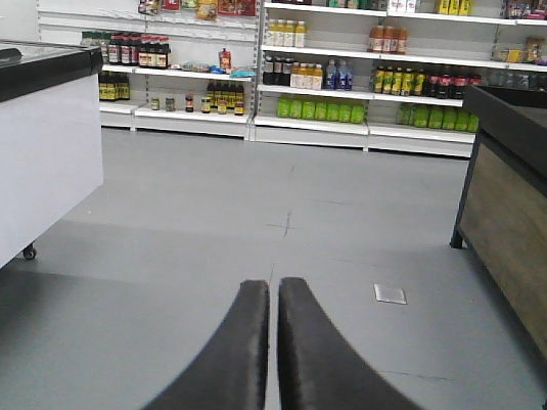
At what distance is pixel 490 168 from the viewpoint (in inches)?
79.33

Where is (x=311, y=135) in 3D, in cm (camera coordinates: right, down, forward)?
(29.0, -53.5, 388.2)

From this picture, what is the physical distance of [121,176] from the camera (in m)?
2.989

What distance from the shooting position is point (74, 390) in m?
1.405

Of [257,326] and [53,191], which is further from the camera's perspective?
[53,191]

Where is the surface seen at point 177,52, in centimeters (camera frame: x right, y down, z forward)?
(-78.2, -124.2, 410.0)

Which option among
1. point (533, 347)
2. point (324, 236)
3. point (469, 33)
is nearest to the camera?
point (533, 347)

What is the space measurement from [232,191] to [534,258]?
1672 millimetres

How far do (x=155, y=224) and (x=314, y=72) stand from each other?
1.981 m

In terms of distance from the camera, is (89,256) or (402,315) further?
(89,256)

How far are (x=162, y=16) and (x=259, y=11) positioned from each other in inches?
30.45

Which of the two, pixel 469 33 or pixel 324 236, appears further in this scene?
pixel 469 33

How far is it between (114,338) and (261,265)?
0.699m

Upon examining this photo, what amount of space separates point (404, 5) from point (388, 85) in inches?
22.56

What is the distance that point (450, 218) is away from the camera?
2745mm

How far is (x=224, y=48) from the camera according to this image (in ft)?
13.269

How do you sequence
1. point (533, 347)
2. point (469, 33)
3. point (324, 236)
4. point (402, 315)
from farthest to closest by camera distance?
1. point (469, 33)
2. point (324, 236)
3. point (402, 315)
4. point (533, 347)

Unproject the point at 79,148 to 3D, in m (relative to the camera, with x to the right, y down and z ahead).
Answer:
(-0.655, -0.190, 1.710)

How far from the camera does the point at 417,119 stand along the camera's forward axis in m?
4.003

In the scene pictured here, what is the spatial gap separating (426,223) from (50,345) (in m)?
1.870

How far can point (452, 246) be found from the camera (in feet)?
7.928

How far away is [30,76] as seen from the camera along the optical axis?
53.16 inches

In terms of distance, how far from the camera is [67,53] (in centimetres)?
157.0
